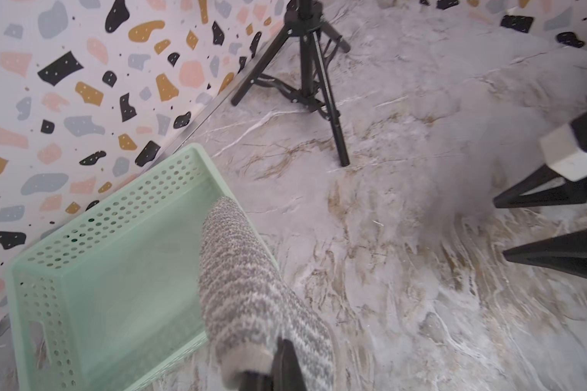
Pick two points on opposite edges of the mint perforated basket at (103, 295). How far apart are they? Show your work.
True size ≈ 25.4 cm
Edges: (70, 221), (168, 369)
Size in pixels = sqrt((168 - 70)^2 + (369 - 221)^2) = 178 px
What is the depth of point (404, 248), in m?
0.388
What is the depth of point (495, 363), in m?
0.320
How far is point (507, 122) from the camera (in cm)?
44.2
